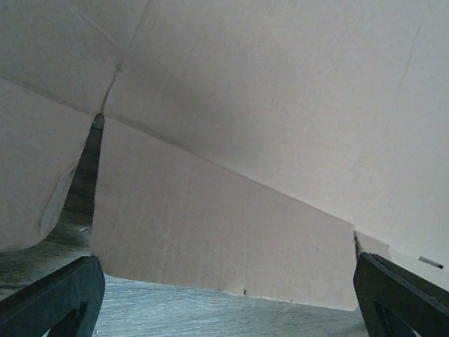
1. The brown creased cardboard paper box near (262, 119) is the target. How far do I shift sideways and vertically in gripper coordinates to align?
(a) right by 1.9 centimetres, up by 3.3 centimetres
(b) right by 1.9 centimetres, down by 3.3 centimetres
(a) right by 1.9 centimetres, up by 3.3 centimetres
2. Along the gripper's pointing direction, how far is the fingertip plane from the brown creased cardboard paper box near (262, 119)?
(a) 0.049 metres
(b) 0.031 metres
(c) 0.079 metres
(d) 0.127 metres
(c) 0.079 metres
